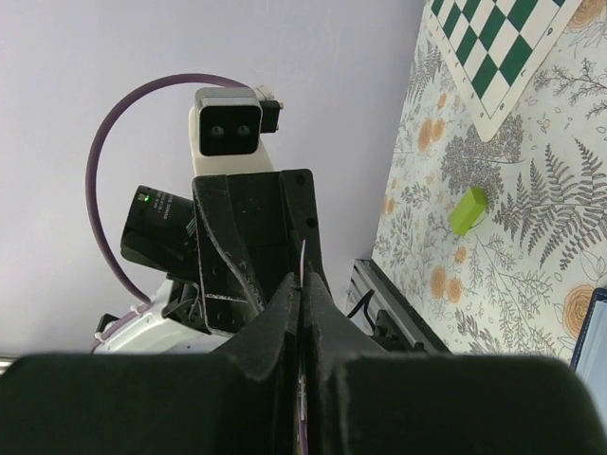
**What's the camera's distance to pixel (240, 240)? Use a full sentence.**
The depth of pixel (240, 240) is 9.6 inches.

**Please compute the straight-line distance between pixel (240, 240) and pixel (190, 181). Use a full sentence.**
The segment joining pixel (240, 240) and pixel (190, 181) has a length of 21.9 inches.

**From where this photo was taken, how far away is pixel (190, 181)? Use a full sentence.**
The camera sees pixel (190, 181) at a depth of 30.1 inches.

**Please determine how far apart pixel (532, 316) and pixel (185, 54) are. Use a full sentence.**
Taking depth into account, pixel (532, 316) and pixel (185, 54) are 26.0 inches apart.

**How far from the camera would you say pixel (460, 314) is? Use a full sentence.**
From where the picture was taken, pixel (460, 314) is about 16.9 inches away.

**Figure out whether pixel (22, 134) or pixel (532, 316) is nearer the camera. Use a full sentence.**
Of pixel (532, 316) and pixel (22, 134), the camera is closer to pixel (532, 316).

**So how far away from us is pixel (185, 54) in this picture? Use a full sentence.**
In this image, the depth of pixel (185, 54) is roughly 28.0 inches.

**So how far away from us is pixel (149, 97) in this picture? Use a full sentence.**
From where the picture was taken, pixel (149, 97) is about 28.3 inches away.

